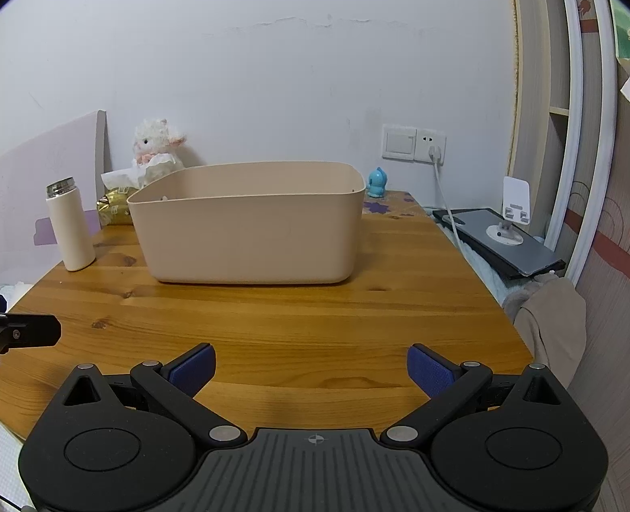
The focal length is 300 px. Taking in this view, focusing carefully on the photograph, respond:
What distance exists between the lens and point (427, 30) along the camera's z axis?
1.864 feet

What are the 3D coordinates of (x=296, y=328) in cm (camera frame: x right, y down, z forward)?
(-1.8, 7.2, 29.8)

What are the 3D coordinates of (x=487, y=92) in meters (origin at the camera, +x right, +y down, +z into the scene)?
(0.463, -0.452, 0.632)

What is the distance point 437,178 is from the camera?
751 millimetres

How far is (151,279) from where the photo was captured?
1.240 ft

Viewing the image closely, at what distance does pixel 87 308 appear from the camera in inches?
12.32

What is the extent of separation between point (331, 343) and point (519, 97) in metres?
0.84

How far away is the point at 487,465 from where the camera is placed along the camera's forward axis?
0.04 meters

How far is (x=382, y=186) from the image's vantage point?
0.69m

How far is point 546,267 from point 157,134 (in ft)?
3.06

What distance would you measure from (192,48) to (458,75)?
0.68 meters

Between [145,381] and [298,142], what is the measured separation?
72.7cm

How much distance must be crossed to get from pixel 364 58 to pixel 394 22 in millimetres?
135

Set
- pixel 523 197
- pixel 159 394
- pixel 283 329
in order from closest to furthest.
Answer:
1. pixel 159 394
2. pixel 283 329
3. pixel 523 197

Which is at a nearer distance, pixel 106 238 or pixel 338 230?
pixel 338 230

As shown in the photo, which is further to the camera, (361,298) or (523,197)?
(523,197)

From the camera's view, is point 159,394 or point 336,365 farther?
point 336,365

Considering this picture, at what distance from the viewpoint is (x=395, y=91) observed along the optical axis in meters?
0.66

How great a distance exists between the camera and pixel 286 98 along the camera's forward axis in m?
0.67

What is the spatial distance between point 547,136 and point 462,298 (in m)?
0.70

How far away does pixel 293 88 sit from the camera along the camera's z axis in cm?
66.0

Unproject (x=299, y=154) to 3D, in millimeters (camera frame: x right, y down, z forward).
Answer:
(-40, -258, 740)

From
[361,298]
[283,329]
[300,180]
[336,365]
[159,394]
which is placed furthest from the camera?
[300,180]
